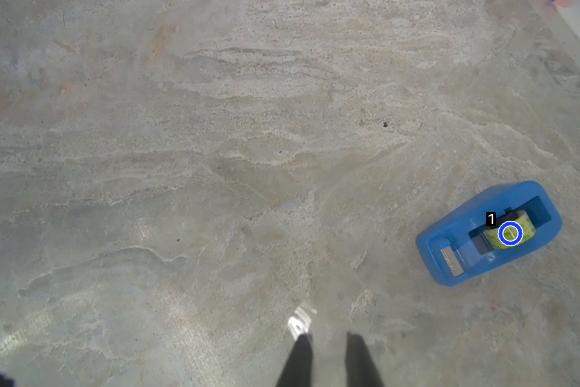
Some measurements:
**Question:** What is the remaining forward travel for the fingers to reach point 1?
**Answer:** 14.6 cm

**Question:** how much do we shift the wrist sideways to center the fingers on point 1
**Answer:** right: 14.9 cm

